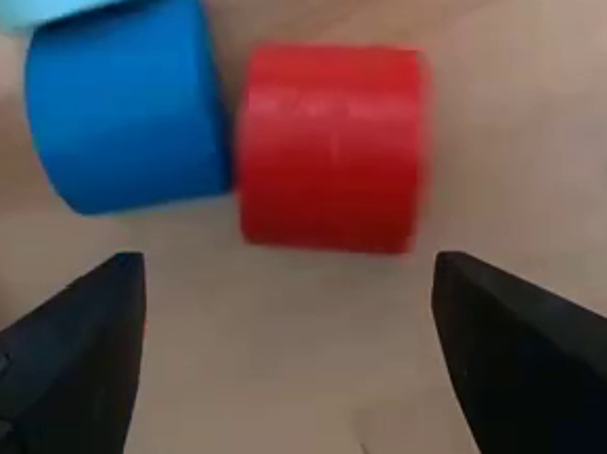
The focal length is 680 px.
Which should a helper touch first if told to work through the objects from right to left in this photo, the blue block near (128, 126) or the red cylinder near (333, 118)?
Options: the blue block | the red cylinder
the red cylinder
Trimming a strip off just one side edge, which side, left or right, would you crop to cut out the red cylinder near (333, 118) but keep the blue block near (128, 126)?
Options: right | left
right
